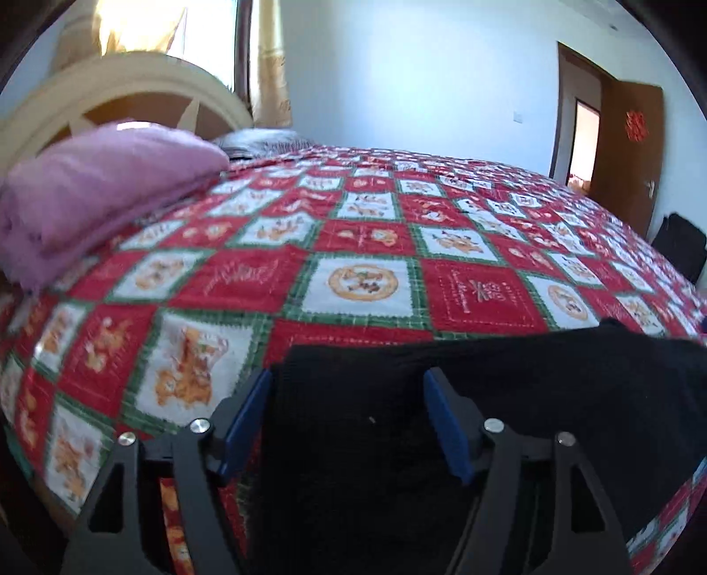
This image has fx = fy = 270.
70 centimeters: is pixel (306,78) farther than that from the camera? True or false? true
Say the depth of pixel (310,259). about 22.7 centimeters
pixel (193,312) or pixel (215,454) nearer to camera pixel (215,454)
For this image, is pixel (431,148) less than 90 centimeters away from the camera? True or false? false
Along the viewing direction, how far away is pixel (535,341)? about 13.2 centimeters
Pixel (431,148) to pixel (310,259), how far? about 224.6 centimeters
From the camera, how far is pixel (273,336)? about 15.5 centimeters
Next, the distance between pixel (535,341) and pixel (273,336). about 15.8 centimeters
